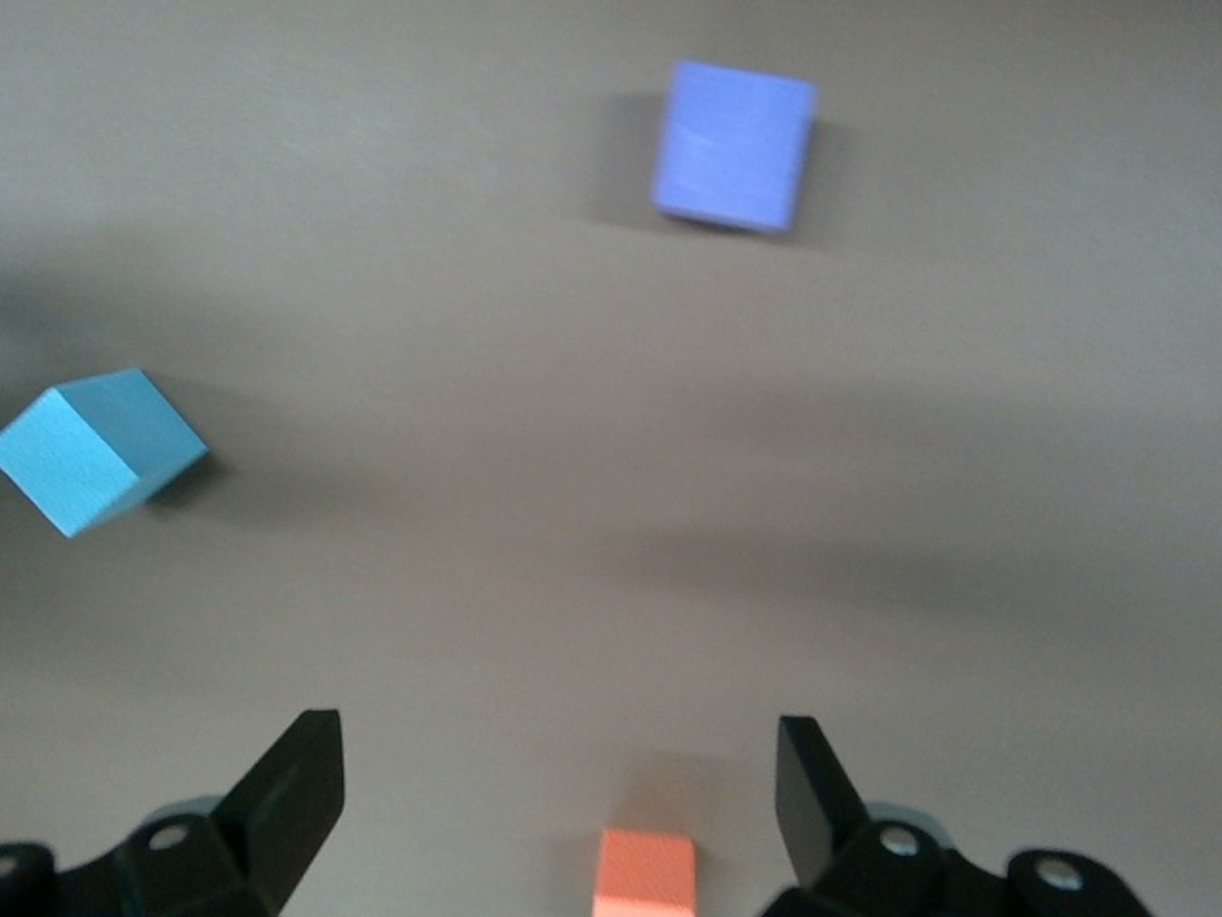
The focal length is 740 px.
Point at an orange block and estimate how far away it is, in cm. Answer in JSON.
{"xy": [646, 872], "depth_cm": 46.7}
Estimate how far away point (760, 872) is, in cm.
49.8
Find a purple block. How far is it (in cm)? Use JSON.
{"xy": [736, 146], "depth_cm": 32.4}
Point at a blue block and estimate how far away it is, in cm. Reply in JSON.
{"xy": [100, 446], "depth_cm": 38.1}
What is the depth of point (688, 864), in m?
0.478
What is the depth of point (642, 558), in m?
0.442
